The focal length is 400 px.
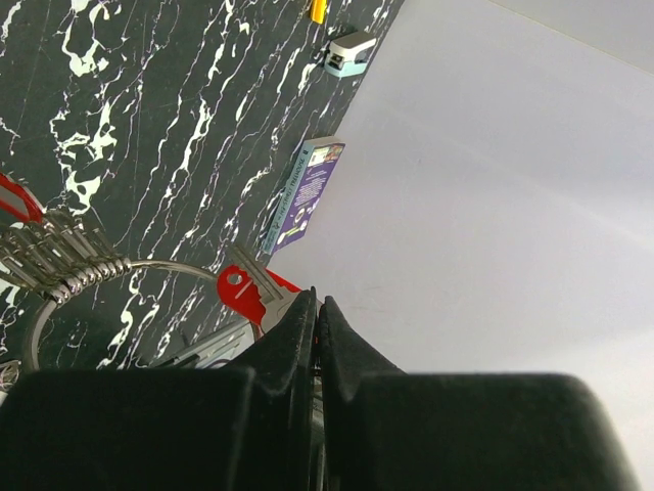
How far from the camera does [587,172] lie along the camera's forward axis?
67.0cm

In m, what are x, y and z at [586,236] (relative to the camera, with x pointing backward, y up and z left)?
(-0.679, 0.020, -0.456)

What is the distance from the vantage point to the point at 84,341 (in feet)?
1.161

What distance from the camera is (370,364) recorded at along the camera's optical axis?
80 millimetres

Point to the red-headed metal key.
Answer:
(243,289)

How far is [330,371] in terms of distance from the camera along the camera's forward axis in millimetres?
77

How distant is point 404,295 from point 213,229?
0.414m

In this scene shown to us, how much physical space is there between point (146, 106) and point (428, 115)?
1.837 ft

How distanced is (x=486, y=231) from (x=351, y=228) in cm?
24.4

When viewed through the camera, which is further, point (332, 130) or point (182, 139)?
point (332, 130)

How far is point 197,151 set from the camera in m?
0.362

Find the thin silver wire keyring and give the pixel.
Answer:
[169,264]

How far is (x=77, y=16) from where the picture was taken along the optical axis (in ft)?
0.662

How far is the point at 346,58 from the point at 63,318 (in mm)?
418

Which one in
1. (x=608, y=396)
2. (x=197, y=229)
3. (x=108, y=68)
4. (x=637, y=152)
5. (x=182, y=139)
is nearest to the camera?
(x=108, y=68)

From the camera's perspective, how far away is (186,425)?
3.1 centimetres

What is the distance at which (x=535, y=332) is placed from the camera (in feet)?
2.329

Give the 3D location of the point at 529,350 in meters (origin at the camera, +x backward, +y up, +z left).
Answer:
(-0.715, -0.183, -0.378)

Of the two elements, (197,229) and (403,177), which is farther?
(403,177)
